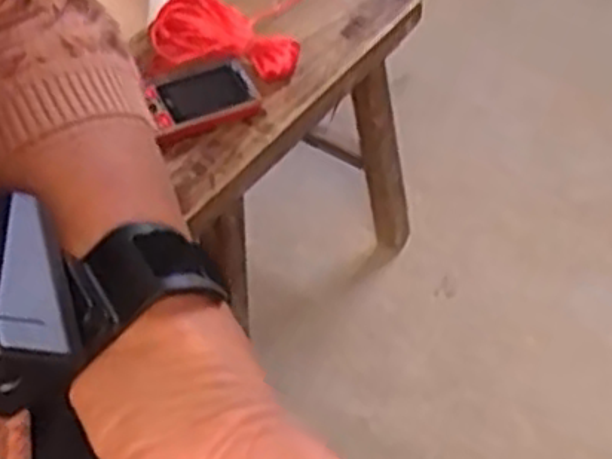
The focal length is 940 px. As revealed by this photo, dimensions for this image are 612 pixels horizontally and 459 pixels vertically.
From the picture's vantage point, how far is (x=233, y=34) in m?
0.809

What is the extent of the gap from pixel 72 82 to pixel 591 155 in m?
1.055

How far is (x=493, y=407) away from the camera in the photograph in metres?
1.031

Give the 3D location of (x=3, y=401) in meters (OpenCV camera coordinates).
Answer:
(-0.090, 0.051, 0.272)

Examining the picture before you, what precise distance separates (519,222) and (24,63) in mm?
910

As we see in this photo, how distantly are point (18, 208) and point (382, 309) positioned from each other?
811mm

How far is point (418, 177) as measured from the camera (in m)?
1.225

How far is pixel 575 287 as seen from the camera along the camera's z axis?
44.63 inches

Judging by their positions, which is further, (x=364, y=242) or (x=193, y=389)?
(x=364, y=242)

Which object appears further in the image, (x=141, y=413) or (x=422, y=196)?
(x=422, y=196)

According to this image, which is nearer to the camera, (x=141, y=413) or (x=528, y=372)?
(x=141, y=413)

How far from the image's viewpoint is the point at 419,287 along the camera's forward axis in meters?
1.094

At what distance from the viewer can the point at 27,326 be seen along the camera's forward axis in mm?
271

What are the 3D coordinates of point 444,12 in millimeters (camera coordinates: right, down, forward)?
(263, -412, 1809)

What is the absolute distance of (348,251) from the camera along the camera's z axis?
1.130 metres

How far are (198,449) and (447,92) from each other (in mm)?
1170

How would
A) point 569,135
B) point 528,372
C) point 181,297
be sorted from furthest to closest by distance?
point 569,135 → point 528,372 → point 181,297

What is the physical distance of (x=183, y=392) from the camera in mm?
292

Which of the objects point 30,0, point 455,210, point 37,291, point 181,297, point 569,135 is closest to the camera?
point 37,291

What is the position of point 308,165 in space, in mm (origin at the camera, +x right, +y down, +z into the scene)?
(2, -74, 1097)

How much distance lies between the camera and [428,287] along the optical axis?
1.090 meters

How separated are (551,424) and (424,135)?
1.519 ft

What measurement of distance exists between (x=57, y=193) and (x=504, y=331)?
81.5 cm
